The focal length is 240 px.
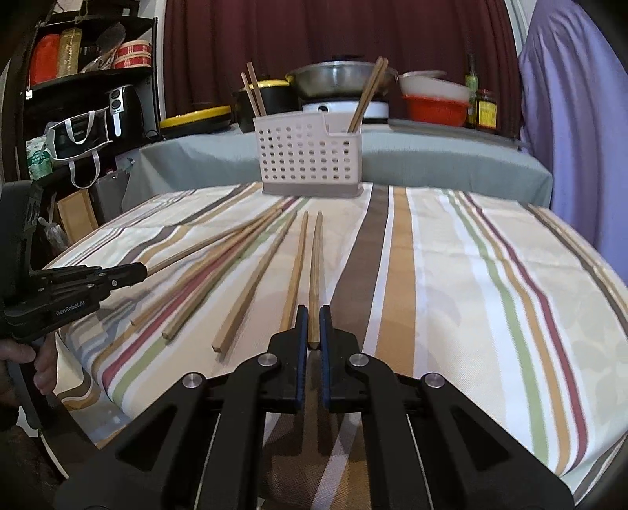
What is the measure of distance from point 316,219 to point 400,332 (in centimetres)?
20.4

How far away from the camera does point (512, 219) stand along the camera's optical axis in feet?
0.944

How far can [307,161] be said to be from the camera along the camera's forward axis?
380mm

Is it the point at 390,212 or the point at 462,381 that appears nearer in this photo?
the point at 462,381

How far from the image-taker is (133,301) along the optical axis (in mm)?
183

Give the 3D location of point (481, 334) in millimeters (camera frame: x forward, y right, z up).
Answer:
(131, 115, -56)

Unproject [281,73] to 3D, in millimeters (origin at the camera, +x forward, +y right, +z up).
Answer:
(892, -155, 839)

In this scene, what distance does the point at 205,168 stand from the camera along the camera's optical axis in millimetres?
632

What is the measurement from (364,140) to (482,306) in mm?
456

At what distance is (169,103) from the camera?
37.85 inches

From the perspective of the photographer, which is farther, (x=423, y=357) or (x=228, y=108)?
(x=228, y=108)

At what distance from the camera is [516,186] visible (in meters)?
0.399

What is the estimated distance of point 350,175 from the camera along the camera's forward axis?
1.235 feet

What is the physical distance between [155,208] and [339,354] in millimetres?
548

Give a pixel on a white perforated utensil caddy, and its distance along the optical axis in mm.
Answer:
[308, 157], 376 mm

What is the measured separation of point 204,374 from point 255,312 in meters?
0.061

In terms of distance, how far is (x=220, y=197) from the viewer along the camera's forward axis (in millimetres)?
458

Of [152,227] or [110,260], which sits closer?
[110,260]
